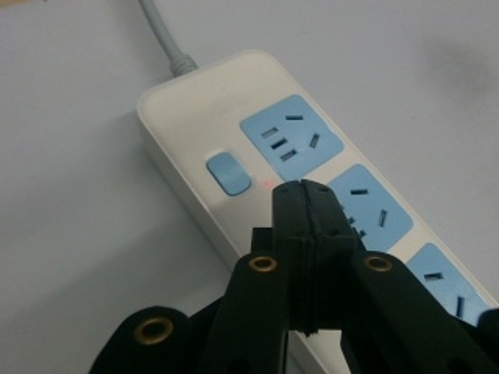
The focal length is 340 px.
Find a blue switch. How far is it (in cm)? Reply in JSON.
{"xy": [226, 172], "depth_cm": 13.0}
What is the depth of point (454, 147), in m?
0.198
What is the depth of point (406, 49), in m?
0.227
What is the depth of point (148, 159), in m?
0.156
